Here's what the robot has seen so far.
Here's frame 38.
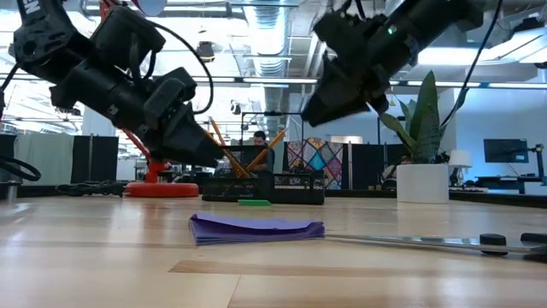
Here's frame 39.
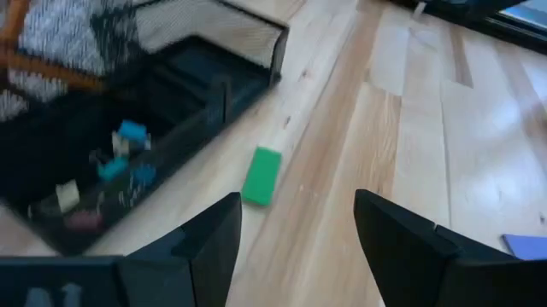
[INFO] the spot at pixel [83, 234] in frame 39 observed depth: 13.6 cm.
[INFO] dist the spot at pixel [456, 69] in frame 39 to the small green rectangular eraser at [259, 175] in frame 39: 33.4 cm.
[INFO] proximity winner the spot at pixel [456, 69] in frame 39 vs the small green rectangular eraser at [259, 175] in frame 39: The small green rectangular eraser at [259, 175] in frame 39.
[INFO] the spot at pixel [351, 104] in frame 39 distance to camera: 26.7 cm.
